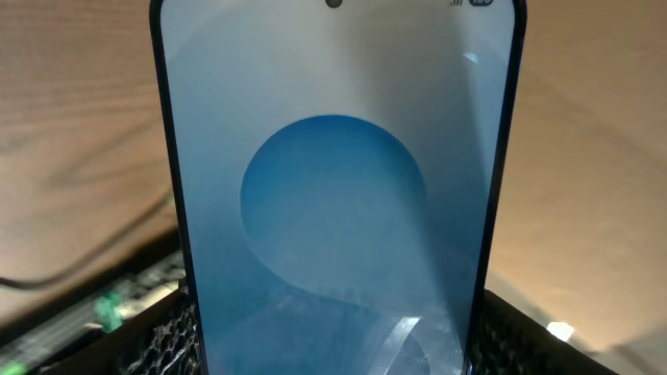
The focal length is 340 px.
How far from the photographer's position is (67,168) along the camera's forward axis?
24.6 cm

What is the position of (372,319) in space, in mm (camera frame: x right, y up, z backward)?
(9, -33, -85)

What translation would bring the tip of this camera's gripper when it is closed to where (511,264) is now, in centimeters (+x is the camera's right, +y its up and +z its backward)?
(42.4, -14.9, -71.6)

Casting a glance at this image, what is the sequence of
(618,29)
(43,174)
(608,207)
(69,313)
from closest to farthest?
1. (43,174)
2. (69,313)
3. (618,29)
4. (608,207)

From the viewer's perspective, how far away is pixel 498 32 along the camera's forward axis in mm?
65

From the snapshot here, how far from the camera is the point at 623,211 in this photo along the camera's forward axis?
0.660 m

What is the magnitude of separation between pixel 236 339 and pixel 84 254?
12.92 inches

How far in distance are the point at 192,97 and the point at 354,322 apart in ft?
0.213

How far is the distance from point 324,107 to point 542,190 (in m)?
0.793

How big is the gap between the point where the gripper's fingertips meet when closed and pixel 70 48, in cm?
21.5

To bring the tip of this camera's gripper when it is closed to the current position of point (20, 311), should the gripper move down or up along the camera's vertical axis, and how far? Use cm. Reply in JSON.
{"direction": "down", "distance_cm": 7.7}

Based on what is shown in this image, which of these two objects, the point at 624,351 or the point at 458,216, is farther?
the point at 624,351

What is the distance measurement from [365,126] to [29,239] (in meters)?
0.313

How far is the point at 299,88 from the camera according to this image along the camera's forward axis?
0.228ft

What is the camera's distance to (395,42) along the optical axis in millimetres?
66

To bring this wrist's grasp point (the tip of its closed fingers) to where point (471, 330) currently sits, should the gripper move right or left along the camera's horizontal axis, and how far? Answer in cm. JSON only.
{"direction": "right", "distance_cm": 3.8}

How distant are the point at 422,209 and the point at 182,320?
65 mm

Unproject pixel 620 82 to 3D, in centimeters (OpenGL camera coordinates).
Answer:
(51.2, 19.0, -60.2)

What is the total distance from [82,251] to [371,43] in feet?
1.211

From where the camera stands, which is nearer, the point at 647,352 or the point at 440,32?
the point at 440,32

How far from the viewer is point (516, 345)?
71 mm

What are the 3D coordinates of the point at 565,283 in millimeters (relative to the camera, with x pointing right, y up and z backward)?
(519, -216, -757)

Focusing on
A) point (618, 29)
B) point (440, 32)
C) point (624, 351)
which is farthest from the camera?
point (624, 351)

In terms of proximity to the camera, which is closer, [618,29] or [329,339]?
[329,339]

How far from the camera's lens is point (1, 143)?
0.649 feet

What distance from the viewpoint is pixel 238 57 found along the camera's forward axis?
6.8 centimetres

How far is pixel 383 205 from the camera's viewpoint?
0.076 metres
